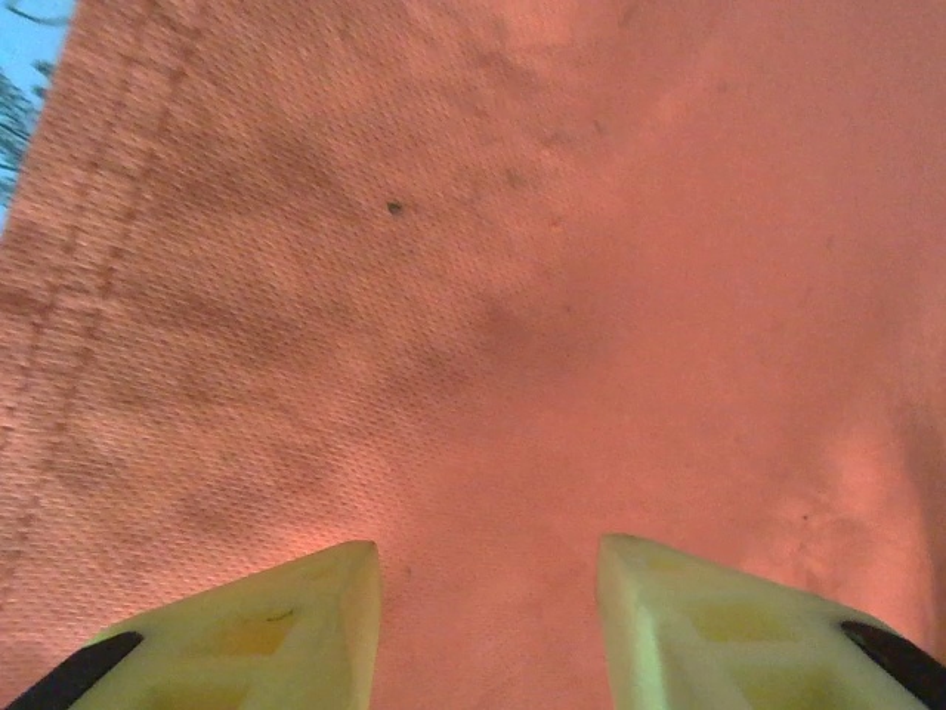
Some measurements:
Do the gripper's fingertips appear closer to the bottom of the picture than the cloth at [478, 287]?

Yes.

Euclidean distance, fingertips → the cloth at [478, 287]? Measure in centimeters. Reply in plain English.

Measured from the fingertips, the cloth is 5.8 centimetres away.

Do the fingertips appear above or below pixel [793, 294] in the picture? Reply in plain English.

In the picture, the fingertips are below pixel [793, 294].

